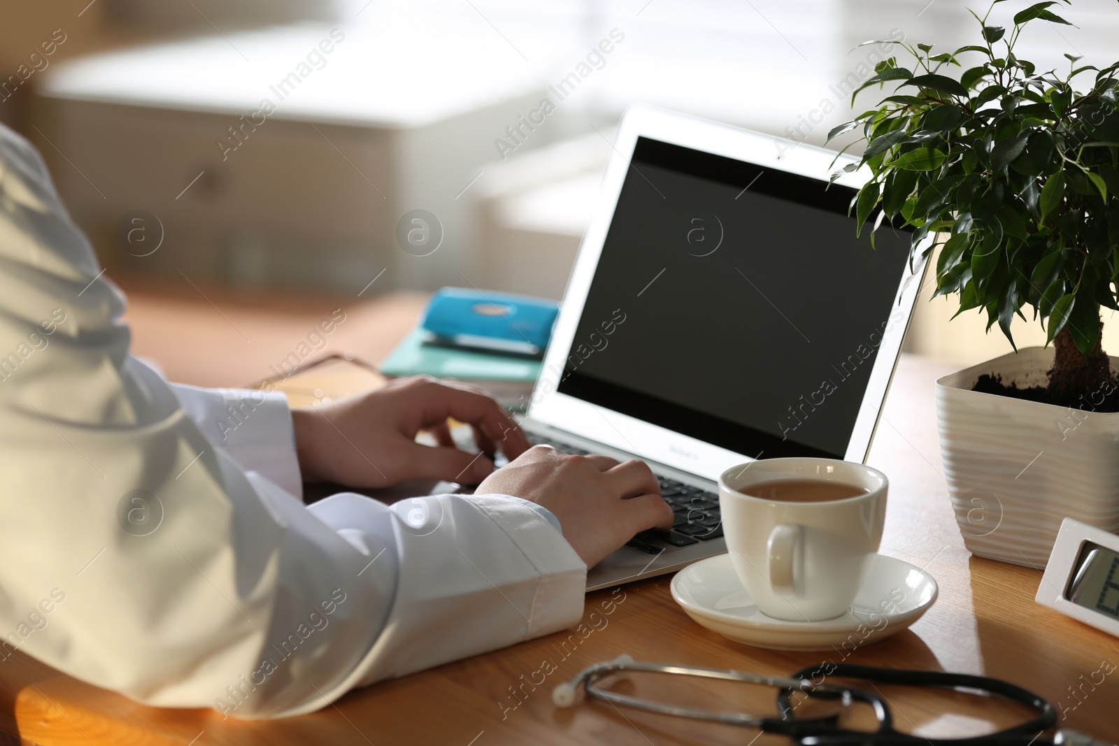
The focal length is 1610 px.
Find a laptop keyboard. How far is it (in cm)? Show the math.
Pixel: (680, 503)
Edge pixels: (526, 433), (721, 536)
Size in the image = √((721 − 526)² + (536 − 433)²) = 221 px
True size ≈ 13.9 cm
Distance from the camera = focal length × true size ÷ size in the image = 1610 × 13.9 ÷ 221 = 101.3 cm
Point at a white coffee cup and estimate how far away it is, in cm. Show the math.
Pixel: (801, 536)
Edge pixels: (719, 491), (864, 570)
Size in the image = √((864 − 719)² + (570 − 491)²) = 165 px
True size ≈ 8.8 cm
Distance from the camera = focal length × true size ÷ size in the image = 1610 × 8.8 ÷ 165 = 85.9 cm
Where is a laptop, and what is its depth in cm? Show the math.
Pixel: (721, 320)
Edge pixels: (620, 582), (788, 142)
Size in the image = √((788 − 620)² + (582 − 142)²) = 471 px
True size ≈ 32.5 cm
Distance from the camera = focal length × true size ÷ size in the image = 1610 × 32.5 ÷ 471 = 111.1 cm
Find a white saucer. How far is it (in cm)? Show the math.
Pixel: (845, 631)
Edge pixels: (677, 602), (928, 606)
Size in the image = √((928 − 677)² + (606 − 602)²) = 251 px
True size ≈ 13.7 cm
Distance from the camera = focal length × true size ÷ size in the image = 1610 × 13.7 ÷ 251 = 87.9 cm
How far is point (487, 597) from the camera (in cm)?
85.6
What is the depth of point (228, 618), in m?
0.783
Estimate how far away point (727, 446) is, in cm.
108.8
